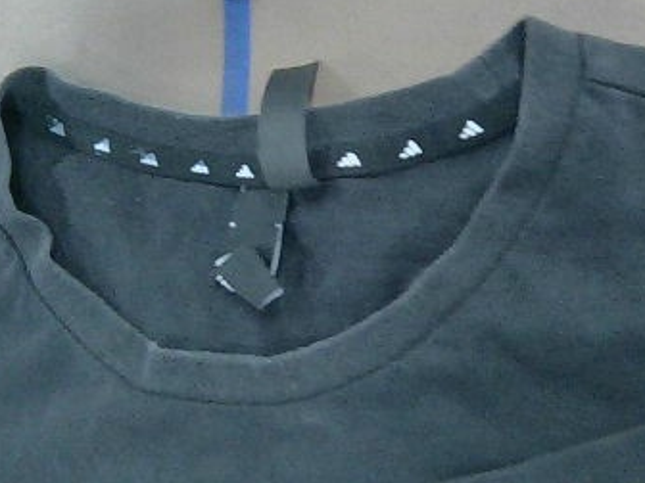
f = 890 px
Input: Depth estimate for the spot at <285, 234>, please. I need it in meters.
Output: Somewhere near 0.28 meters.
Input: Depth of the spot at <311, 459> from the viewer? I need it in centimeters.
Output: It's 27 centimeters away.
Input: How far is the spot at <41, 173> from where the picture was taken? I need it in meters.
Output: Approximately 0.32 meters.
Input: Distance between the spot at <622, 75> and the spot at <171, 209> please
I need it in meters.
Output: That's roughly 0.15 meters.
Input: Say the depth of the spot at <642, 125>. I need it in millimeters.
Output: I'd estimate 252 millimeters.
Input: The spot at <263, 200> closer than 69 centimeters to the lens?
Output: yes
